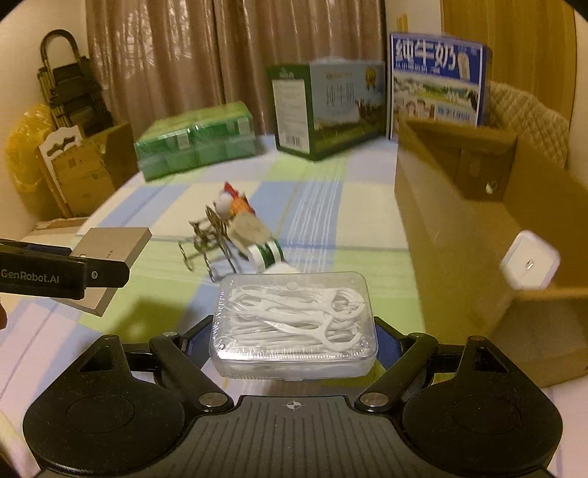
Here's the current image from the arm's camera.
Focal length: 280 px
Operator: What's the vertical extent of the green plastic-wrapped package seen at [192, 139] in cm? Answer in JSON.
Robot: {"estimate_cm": 10.0}
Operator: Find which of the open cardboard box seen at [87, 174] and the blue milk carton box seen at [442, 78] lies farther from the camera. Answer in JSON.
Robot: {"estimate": "open cardboard box"}
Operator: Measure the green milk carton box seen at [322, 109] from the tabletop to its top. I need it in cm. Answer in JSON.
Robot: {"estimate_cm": 19.4}
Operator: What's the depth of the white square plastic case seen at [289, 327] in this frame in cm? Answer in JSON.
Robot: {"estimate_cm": 12.0}
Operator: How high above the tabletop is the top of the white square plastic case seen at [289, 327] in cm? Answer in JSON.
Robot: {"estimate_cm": 11.2}
